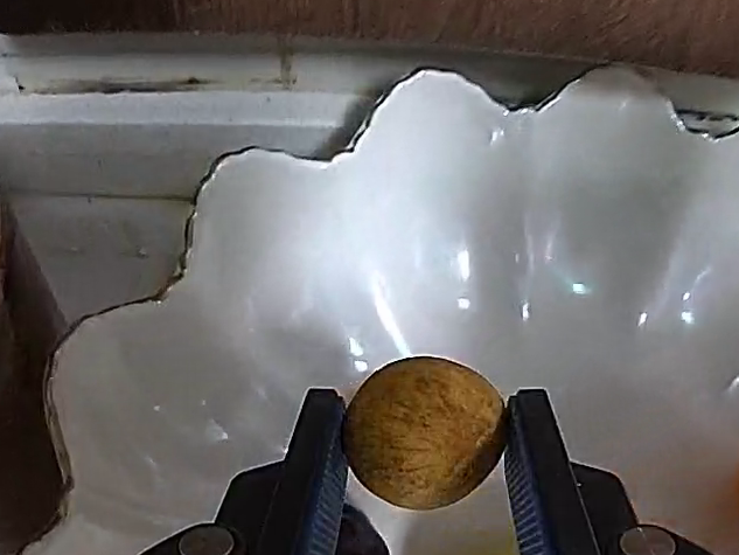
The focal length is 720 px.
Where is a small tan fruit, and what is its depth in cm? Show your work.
Position in the image: (423, 432)
Edge pixels: (343, 432), (502, 432)
Span in pixels = 502 - 343 = 159 px
Physical span ≈ 2.6 cm
Distance = focal length × physical span / span in pixels = 720 × 2.6 / 159 = 11.8 cm
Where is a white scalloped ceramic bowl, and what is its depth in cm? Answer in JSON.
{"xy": [598, 252], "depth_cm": 23.4}
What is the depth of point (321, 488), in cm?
9.4
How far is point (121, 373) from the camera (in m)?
0.159
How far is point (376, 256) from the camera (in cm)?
21.0
